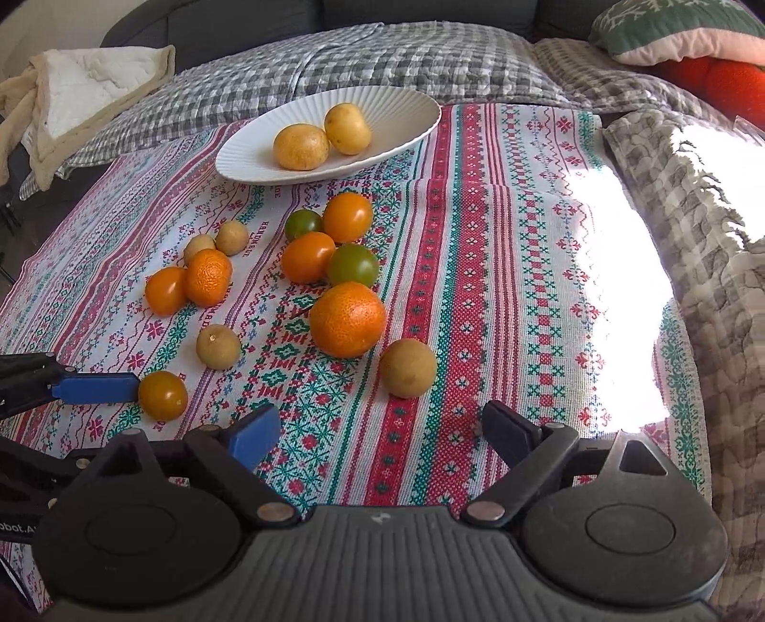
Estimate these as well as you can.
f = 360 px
How wide does the hand have to open to take the orange at (346, 320) (millimeters)? A rough figure will do.
37

The small tan round fruit at (407, 361) — how wide is it in reality (millimeters)? A rough figure will do.
25

Which is nearer to us in this shot, the plate or the small tan round fruit at (407, 361)?
small tan round fruit

